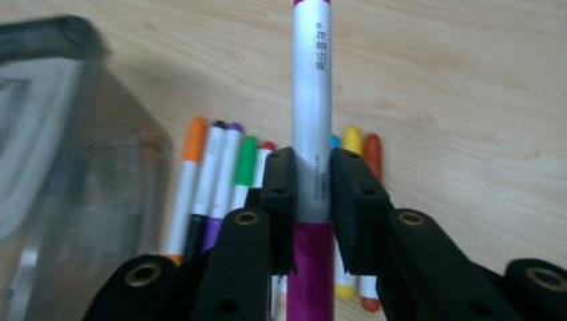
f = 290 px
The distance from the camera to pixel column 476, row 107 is 0.252 meters.
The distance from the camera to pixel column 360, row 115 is 0.266 meters.
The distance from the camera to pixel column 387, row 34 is 0.292 meters.
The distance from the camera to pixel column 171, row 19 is 0.348 meters.
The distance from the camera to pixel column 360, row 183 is 0.081 meters.
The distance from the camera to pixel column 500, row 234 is 0.216 meters.
